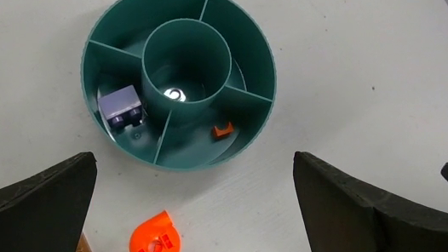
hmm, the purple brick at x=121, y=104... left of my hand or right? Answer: left
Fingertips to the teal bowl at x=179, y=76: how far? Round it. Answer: about 18 centimetres
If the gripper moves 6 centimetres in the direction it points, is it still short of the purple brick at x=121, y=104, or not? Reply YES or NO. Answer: YES
